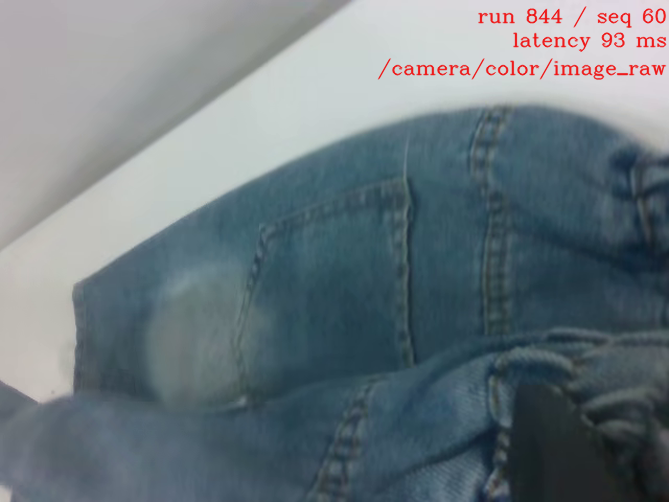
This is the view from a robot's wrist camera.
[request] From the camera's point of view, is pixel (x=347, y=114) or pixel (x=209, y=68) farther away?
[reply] pixel (x=209, y=68)
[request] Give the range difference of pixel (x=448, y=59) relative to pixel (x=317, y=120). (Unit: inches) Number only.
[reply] -2.7
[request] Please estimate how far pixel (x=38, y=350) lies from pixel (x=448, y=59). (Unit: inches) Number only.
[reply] 20.0
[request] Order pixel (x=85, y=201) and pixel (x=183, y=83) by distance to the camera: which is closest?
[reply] pixel (x=183, y=83)
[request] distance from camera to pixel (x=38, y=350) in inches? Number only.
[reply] 24.4
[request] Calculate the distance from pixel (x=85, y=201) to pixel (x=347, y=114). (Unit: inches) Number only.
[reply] 13.7
